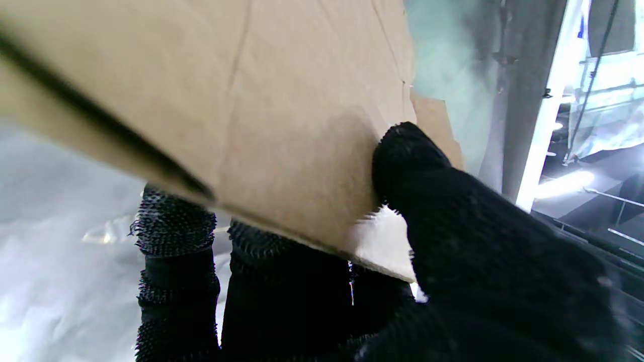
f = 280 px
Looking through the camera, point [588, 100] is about 1720 mm away.
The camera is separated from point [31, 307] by 470 mm.
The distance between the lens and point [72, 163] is 439 mm.
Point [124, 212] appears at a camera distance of 497 mm.
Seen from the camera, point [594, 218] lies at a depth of 3033 mm.
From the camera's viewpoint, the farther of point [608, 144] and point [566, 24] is point [608, 144].
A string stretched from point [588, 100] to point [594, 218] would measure 2120 mm.
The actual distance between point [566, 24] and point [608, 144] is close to 1619 mm.
